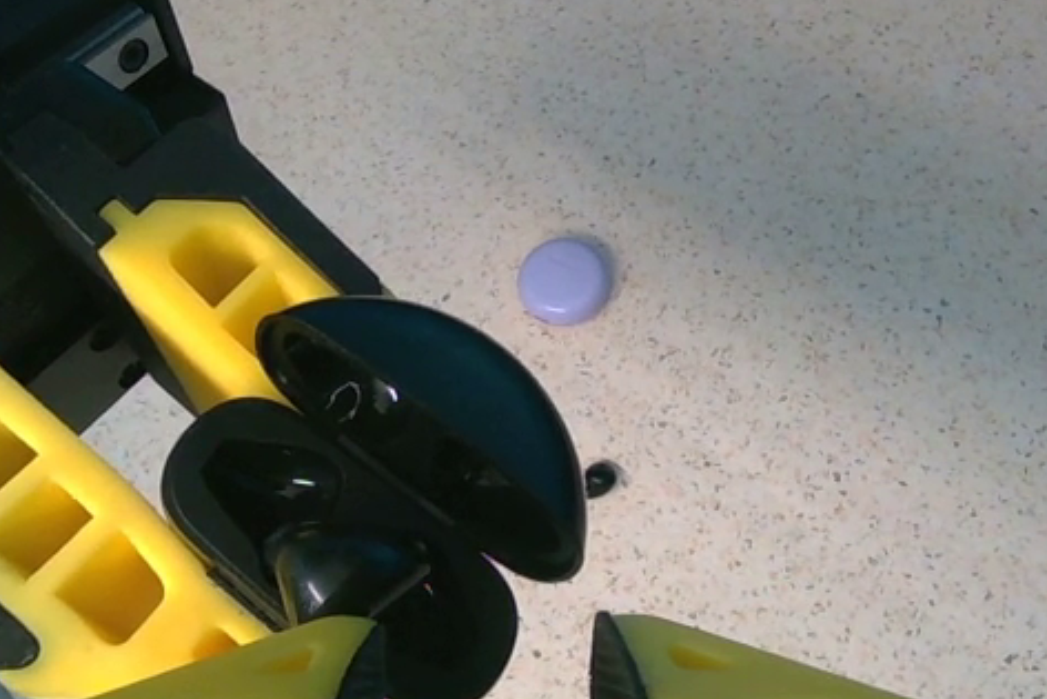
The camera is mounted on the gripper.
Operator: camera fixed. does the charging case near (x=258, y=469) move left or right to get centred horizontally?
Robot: right
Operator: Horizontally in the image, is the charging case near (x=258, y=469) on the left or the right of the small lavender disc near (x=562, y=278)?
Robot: left
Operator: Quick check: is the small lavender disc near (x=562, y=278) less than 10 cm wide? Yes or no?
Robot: yes
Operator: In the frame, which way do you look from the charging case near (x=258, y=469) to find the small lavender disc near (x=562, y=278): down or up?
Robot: up
